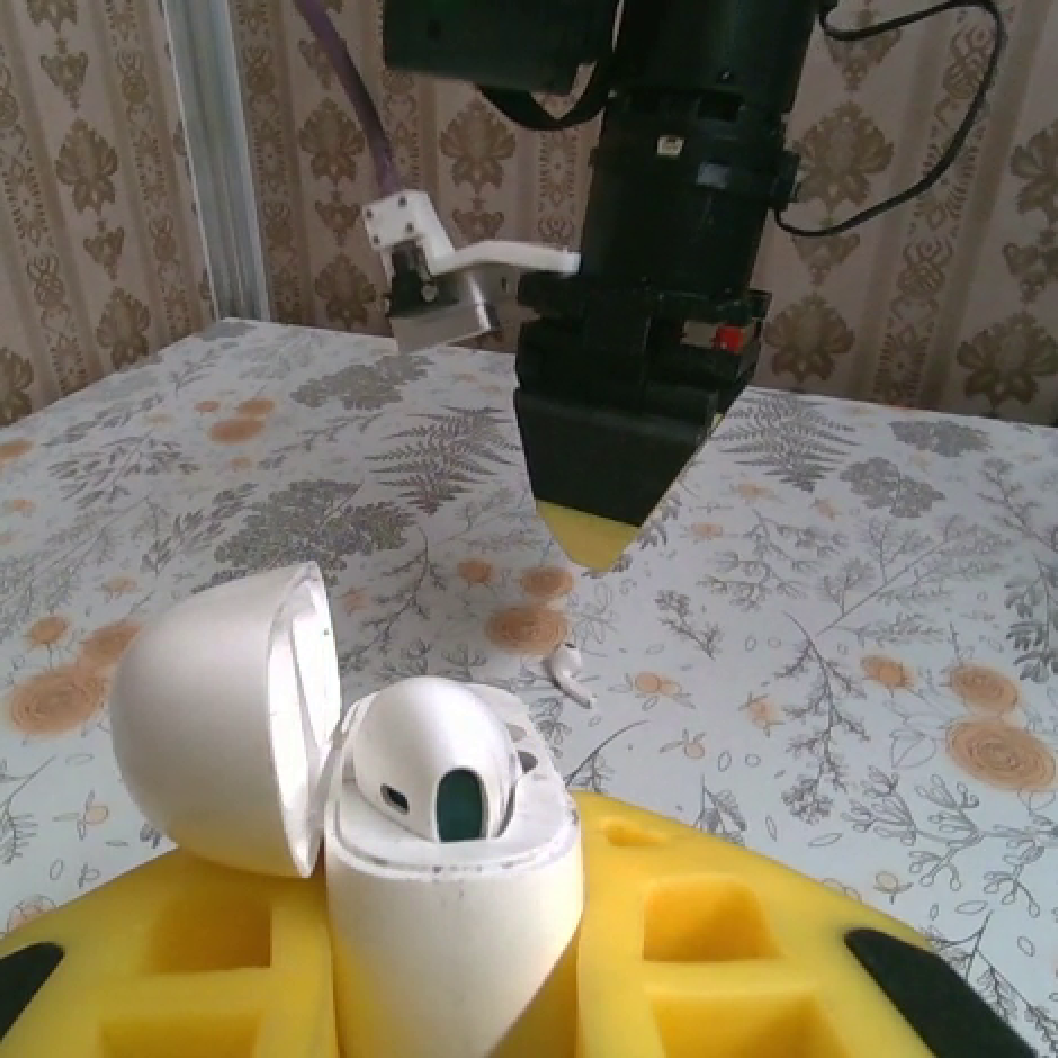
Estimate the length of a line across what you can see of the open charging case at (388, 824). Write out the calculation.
Real span: about 3.9 cm
Edges: (196, 597), (535, 997)
Apparent span = sqrt((535 - 196)^2 + (997 - 597)^2) = 524 px
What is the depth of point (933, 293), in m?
0.637
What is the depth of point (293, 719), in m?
0.065
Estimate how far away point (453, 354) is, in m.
0.753
